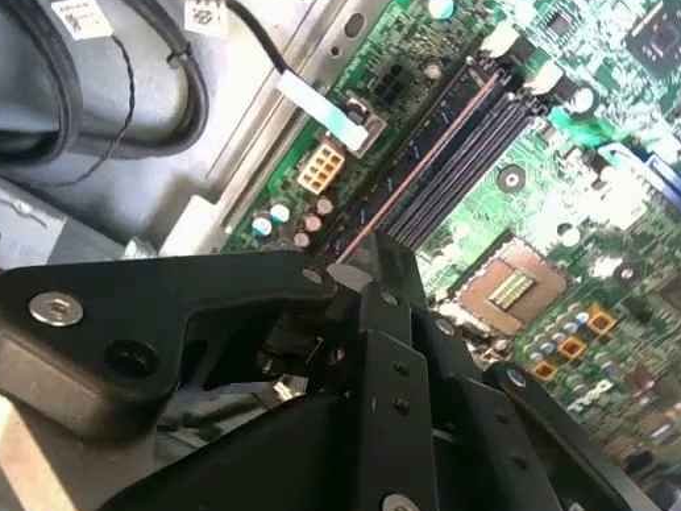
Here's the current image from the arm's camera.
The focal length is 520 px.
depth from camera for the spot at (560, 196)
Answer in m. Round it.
0.22
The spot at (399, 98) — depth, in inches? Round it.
7
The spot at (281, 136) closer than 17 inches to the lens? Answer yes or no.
Yes
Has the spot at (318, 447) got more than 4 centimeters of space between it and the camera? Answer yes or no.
Yes
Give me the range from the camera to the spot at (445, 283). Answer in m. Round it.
0.24
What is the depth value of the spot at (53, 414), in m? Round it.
0.07
